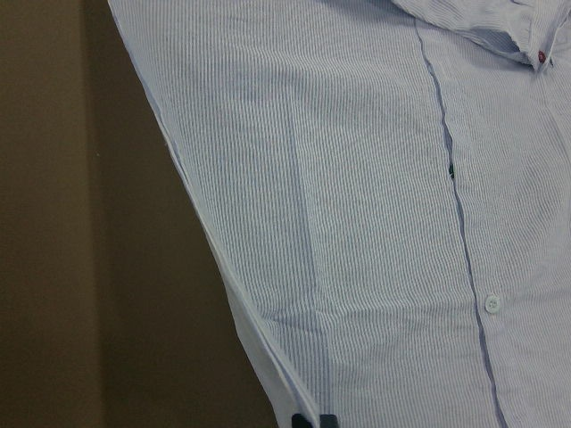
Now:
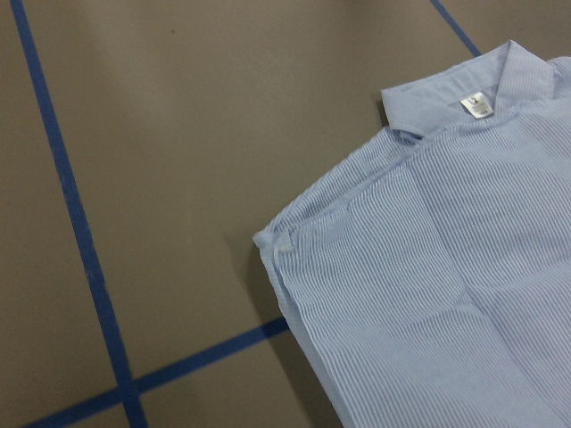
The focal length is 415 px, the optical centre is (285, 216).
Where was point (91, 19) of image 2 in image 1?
out of view
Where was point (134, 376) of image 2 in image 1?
out of view
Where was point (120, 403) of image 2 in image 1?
out of view
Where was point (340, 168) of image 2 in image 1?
out of view
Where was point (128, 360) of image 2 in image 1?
out of view
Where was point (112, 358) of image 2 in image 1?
out of view
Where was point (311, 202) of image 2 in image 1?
out of view
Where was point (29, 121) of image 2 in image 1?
out of view
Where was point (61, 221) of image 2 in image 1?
out of view
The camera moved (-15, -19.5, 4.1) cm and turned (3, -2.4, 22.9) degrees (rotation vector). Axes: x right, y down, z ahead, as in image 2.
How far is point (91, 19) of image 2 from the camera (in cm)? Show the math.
Same point in image 1: out of view, so can't triangulate
Depth by eye ≈ 37.0 cm
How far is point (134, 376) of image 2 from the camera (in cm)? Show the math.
Same point in image 1: out of view, so can't triangulate
Depth by eye ≈ 25.1 cm
